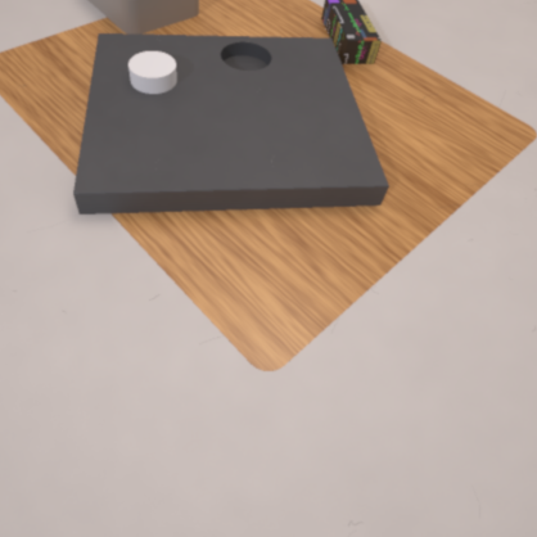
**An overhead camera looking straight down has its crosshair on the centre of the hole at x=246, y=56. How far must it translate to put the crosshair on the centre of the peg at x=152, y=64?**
0.068 m

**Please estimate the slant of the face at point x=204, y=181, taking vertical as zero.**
90°

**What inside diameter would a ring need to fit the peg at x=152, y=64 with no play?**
0.029 m

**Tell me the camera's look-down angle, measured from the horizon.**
56°

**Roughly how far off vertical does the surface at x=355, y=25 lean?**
90°

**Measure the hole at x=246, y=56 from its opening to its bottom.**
0.011 m

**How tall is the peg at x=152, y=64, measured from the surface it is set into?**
0.011 m

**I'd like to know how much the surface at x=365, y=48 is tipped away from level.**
90°

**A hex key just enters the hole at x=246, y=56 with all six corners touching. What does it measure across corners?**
0.035 m

